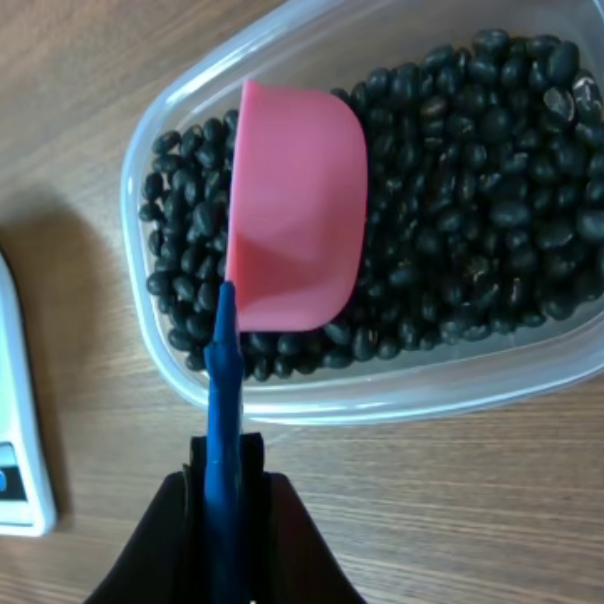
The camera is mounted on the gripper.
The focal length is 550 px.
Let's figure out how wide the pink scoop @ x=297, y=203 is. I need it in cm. Probably around 3.6 centimetres.
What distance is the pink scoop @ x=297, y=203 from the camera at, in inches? I'd estimate 5.5 inches.
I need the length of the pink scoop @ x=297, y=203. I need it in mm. I'd put the pink scoop @ x=297, y=203 at 64 millimetres.
